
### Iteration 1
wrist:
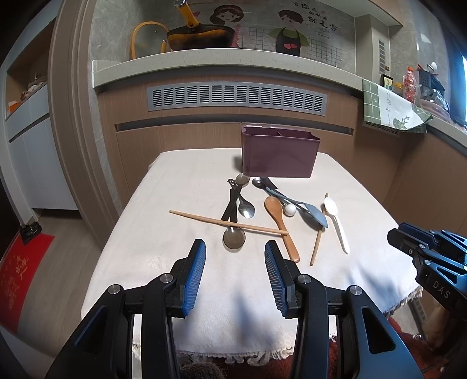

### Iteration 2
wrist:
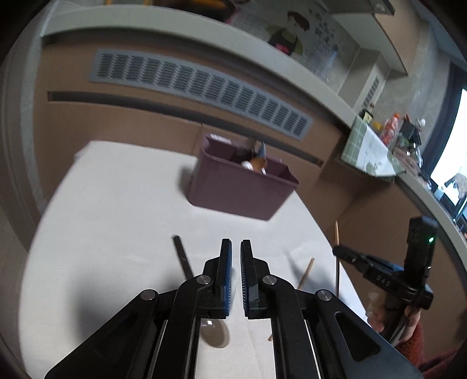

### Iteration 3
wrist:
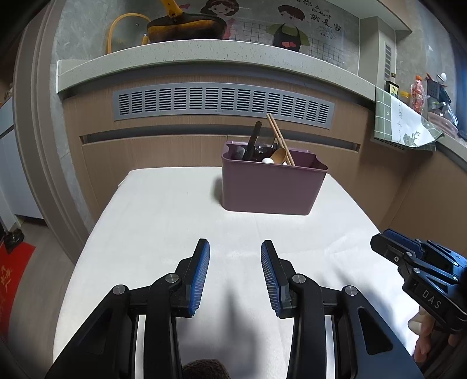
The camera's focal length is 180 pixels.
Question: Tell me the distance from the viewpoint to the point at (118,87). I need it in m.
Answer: 0.32 metres.

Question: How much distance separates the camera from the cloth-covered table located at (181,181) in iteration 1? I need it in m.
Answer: 0.41 metres.

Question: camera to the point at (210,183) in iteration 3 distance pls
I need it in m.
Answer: 0.41 metres.

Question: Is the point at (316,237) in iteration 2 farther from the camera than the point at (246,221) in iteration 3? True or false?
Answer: True.

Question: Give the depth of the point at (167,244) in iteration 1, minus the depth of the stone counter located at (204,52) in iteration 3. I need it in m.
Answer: -0.04 metres.

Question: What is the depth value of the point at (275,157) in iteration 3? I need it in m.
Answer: 0.29 metres.

